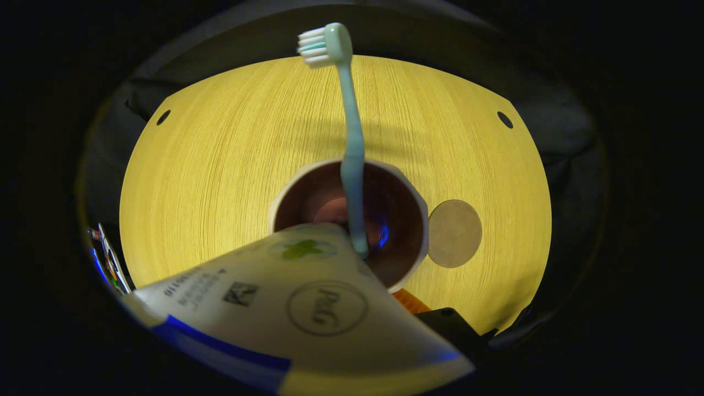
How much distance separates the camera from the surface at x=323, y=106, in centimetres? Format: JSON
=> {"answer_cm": 21.9}
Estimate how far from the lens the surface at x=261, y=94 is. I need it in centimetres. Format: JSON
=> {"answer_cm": 21.1}
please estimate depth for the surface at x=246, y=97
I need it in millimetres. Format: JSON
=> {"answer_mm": 208}
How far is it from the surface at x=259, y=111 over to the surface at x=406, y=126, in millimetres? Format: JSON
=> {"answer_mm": 228}
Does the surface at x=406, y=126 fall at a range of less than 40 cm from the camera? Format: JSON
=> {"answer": true}
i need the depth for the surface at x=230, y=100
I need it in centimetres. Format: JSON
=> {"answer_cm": 20.4}
